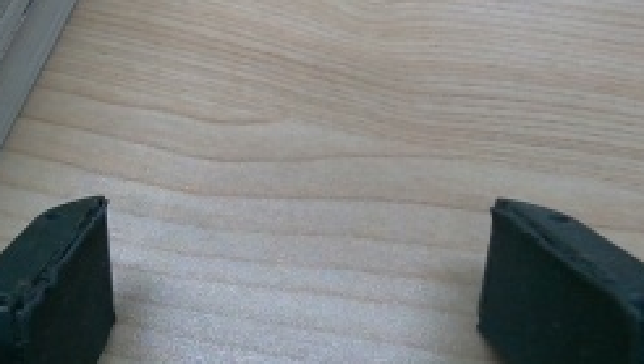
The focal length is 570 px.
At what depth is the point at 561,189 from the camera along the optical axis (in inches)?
4.99

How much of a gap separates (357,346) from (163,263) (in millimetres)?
40

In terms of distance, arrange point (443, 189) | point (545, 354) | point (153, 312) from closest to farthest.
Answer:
point (545, 354)
point (153, 312)
point (443, 189)

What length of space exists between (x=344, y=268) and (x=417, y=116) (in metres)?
0.04

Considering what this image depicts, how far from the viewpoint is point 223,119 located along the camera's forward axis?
0.417 ft

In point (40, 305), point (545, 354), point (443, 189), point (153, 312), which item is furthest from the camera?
point (443, 189)

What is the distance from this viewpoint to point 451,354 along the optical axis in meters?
0.10

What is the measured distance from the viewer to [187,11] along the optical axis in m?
0.14

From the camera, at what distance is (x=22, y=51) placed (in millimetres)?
118

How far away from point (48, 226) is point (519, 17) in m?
0.13

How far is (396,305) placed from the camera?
0.11 m

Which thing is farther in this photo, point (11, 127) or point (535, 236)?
point (11, 127)

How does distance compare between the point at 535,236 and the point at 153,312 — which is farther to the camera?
the point at 153,312

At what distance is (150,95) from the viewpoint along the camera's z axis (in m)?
0.13

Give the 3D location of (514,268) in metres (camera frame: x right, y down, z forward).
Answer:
(0.027, 0.013, 0.086)

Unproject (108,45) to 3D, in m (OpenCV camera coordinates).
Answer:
(-0.052, -0.033, 0.135)

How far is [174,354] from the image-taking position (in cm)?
9.9

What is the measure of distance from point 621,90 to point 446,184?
52 mm

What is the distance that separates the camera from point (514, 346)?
0.282 ft

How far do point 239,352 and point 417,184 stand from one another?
0.05 meters

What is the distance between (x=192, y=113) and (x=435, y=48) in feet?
0.20

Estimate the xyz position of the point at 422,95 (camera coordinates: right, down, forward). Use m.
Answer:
(0.023, -0.020, 0.136)
